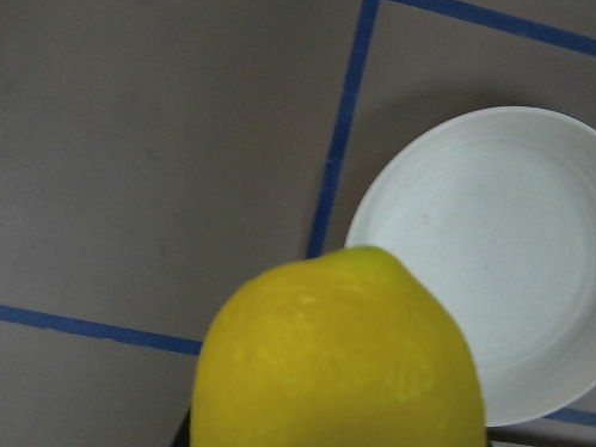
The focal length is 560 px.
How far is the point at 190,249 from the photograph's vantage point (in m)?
0.351

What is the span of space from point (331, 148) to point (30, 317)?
8.60 inches

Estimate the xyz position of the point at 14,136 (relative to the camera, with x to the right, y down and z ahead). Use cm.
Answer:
(-16.9, -5.2, 32.6)

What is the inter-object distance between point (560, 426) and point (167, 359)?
0.283 meters

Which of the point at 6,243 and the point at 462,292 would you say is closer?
the point at 6,243

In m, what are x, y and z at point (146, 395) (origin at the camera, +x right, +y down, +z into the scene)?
(-0.101, 0.114, 0.367)

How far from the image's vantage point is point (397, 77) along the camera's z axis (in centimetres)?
34.6

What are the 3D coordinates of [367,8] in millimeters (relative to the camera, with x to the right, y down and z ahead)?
(42, -130, 336)

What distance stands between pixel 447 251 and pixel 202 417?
27.4 centimetres

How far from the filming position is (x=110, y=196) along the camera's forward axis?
1.114ft

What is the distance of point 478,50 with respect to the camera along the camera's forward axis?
0.348 m

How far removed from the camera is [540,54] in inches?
13.90

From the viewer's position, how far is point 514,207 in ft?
1.200

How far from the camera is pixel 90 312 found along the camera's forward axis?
0.352 metres

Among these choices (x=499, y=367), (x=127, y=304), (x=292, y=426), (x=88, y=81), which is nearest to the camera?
(x=292, y=426)

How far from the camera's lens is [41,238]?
34.0 cm

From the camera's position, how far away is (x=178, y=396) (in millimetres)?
369

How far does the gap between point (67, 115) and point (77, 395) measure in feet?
0.593

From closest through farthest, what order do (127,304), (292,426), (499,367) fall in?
1. (292,426)
2. (127,304)
3. (499,367)

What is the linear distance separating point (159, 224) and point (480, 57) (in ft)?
0.742

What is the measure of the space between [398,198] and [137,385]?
209 mm

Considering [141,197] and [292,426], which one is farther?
[141,197]

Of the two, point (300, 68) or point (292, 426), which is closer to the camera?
point (292, 426)
